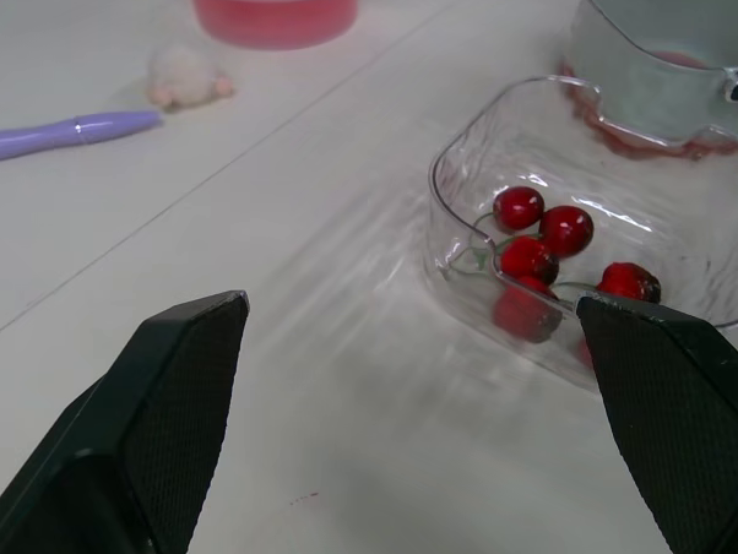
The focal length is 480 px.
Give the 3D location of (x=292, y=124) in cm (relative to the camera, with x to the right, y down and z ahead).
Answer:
(-6.0, -11.9, 37.4)

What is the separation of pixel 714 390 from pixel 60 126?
0.40 meters

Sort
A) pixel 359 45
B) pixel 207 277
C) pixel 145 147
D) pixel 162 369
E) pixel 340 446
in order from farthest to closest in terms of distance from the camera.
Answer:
1. pixel 359 45
2. pixel 145 147
3. pixel 207 277
4. pixel 340 446
5. pixel 162 369

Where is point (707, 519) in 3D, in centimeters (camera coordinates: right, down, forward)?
(4.5, 3.2, 6.4)

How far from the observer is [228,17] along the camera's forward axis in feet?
1.40

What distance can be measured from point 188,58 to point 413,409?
1.041 feet

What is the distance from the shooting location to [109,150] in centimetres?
34.5

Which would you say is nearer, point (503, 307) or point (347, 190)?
point (503, 307)

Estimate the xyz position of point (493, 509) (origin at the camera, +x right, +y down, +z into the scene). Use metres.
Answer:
(0.053, 0.099, 0.206)

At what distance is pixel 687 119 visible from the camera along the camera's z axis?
330 millimetres

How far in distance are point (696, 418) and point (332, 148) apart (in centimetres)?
32.1

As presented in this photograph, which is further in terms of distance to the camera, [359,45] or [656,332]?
[359,45]

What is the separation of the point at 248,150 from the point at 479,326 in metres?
0.21

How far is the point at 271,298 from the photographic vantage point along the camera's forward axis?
27.1cm

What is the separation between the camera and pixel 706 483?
64mm

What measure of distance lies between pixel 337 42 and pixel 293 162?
0.604ft

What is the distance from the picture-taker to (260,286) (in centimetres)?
27.6

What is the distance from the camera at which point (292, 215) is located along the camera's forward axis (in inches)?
12.29

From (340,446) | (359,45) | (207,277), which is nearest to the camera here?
(340,446)

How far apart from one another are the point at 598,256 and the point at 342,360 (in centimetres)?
17.5

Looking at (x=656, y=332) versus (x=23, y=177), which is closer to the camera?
(x=656, y=332)

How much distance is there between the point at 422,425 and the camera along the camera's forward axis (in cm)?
22.9

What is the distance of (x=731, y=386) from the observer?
62 mm
